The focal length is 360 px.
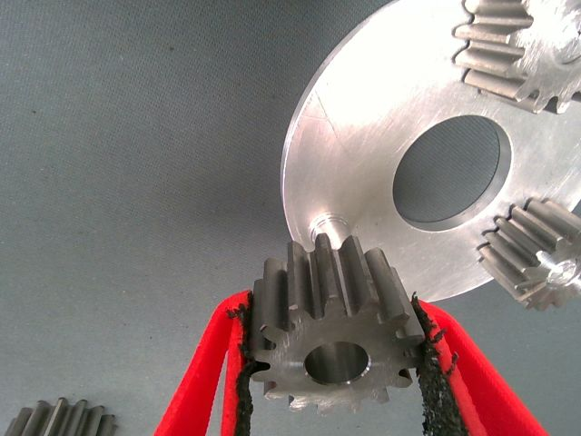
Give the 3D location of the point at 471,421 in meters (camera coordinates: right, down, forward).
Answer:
(0.032, 0.037, 0.065)

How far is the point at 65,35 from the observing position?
4.14 inches

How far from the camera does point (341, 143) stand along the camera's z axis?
0.131 metres

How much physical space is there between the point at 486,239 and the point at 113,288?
0.565ft

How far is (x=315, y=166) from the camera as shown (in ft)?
0.438

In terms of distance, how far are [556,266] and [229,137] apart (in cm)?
13.9

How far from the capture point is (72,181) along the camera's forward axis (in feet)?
0.419

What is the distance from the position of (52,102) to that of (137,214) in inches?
1.85

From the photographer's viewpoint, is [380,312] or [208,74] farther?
[208,74]

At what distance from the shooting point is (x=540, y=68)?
0.100 metres

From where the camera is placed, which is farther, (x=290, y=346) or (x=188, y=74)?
(x=188, y=74)

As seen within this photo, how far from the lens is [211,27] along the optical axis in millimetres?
110

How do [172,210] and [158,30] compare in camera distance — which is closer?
[158,30]

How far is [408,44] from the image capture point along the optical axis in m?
0.116

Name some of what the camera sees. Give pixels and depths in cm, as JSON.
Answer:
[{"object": "smaller gear", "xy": [332, 331], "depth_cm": 7.7}, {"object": "plate", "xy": [363, 135], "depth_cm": 13.0}, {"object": "bare peg", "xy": [329, 224], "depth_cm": 14.4}]

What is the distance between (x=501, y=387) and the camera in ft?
0.214

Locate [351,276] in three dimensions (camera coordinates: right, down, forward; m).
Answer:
(0.013, 0.012, 0.082)

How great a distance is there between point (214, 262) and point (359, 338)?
93 mm
